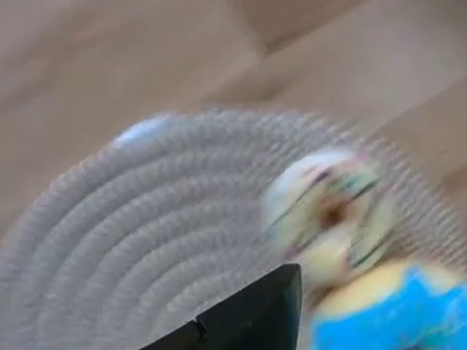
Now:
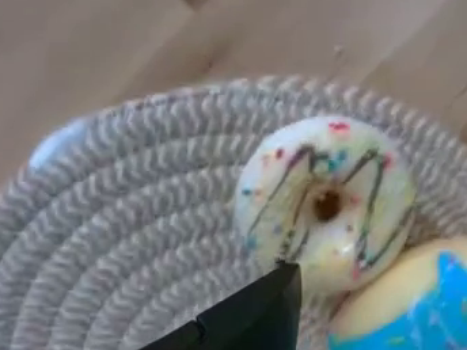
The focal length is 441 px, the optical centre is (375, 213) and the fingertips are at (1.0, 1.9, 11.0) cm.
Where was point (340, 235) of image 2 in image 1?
[338, 241]
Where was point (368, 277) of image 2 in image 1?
[352, 275]
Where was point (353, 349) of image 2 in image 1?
[328, 329]
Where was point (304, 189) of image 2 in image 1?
[319, 202]
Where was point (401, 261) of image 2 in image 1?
[376, 268]
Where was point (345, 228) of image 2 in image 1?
[343, 236]
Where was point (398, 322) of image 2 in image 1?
[365, 314]
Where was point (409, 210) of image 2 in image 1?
[389, 233]
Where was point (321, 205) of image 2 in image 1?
[330, 216]
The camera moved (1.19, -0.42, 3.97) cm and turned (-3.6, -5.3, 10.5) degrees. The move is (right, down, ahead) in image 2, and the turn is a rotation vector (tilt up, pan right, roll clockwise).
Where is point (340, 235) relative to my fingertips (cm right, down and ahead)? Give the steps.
Same point in image 1: (338, 241)
Lens distortion: small
Corrected for the turn = (338, 241) rotated by (3.6, 5.3, -10.5) degrees = (382, 216)
Parallax in x = 382 - 340 = 42 px
Pixels from centre = 382 - 375 = 7 px
Depth = (focal length × move right - pixels from centre × move ahead) / parallax = (441 × 1.19 - 7 × 3.97) / 42 = (524.79 - 27.79) / 42 = 497 / 42 = 11.8 cm
Right of the camera = (x - centre x) × depth / focal length = (340 - 375) × 11.8 / 441 = -0.9 cm
Down from the camera = (y - centre y) × depth / focal length = (235 - 213) × 11.8 / 441 = 0.6 cm
From the fingertips = (right, down, depth) - fingertips = (-0.9, 0.6, 11.8) - (1.0, 1.9, 11.0) = (-1.9, -1.3, 0.8) cm
Would closing now pinch that exact spot? maybe
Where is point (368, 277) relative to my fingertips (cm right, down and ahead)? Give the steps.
Same point in image 1: (352, 275)
Lens distortion: small
Corrected for the turn = (352, 275) rotated by (3.6, 5.3, -10.5) degrees = (402, 247)
Parallax in x = 402 - 368 = 34 px
Pixels from centre = 402 - 375 = 27 px
Depth = (focal length × move right - pixels from centre × move ahead) / parallax = (441 × 1.19 - 27 × 3.97) / 34 = (524.79 - 107.19) / 34 = 417.6 / 34 = 12.3 cm
Right of the camera = (x - centre x) × depth / focal length = (368 - 375) × 12.3 / 441 = -0.2 cm
Down from the camera = (y - centre y) × depth / focal length = (277 - 213) × 12.3 / 441 = 1.8 cm
From the fingertips = (right, down, depth) - fingertips = (-0.2, 1.8, 12.3) - (1.0, 1.9, 11.0) = (-1.2, -0.1, 1.3) cm
Would closing now pinch that exact spot? maybe
